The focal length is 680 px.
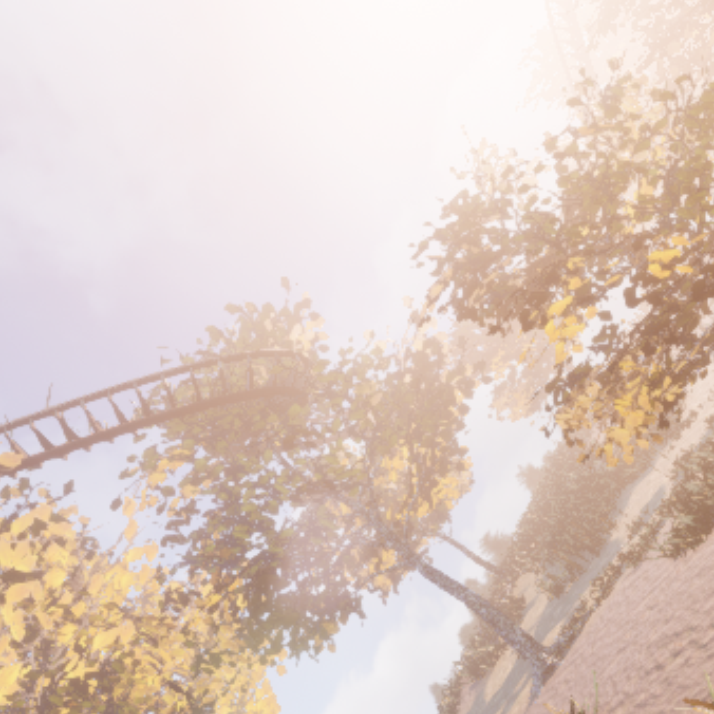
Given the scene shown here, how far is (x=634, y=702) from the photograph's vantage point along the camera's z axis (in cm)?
1210

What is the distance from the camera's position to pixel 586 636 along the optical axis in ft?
68.0

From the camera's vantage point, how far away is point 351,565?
3147 cm

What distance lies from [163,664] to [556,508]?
23.2 metres

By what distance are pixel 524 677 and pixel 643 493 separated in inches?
349

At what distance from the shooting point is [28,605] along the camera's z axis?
1122 inches

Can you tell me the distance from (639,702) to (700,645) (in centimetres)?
157

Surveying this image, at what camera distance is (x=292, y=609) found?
23.6m

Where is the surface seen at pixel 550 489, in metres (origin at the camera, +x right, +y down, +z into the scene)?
(12.65, 8.91, 43.92)

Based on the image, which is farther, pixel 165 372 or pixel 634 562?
pixel 165 372

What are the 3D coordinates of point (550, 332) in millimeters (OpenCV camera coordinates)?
(2396, -245, 8525)

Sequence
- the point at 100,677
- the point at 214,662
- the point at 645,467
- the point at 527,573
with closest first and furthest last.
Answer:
the point at 100,677
the point at 214,662
the point at 645,467
the point at 527,573

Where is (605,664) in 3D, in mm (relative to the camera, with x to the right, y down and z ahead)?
(6108, 7645, 16078)

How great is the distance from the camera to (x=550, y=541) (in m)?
35.1

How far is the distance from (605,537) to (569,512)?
6.52 metres

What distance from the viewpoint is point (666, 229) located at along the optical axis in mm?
8395

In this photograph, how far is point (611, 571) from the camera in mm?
23067

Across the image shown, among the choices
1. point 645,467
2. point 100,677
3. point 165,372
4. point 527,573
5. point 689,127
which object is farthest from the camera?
point 527,573

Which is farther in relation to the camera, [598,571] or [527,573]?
[527,573]

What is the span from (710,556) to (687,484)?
4116 millimetres

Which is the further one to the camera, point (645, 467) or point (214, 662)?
point (645, 467)

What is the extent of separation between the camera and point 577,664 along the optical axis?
1926 centimetres

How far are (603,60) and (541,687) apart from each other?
2266 inches
